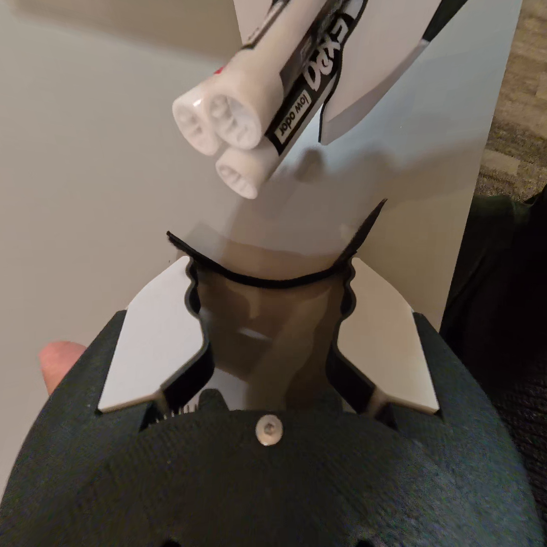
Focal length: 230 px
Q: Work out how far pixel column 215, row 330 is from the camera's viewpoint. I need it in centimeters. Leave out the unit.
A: 13.8
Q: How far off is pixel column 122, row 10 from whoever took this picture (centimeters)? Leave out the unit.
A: 17.1
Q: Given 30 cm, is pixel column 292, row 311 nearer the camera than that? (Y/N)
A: Y
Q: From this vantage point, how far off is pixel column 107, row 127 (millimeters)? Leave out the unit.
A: 157
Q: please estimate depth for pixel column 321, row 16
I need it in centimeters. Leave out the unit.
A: 7.5
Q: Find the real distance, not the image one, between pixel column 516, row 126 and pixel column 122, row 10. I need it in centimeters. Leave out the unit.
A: 145.1
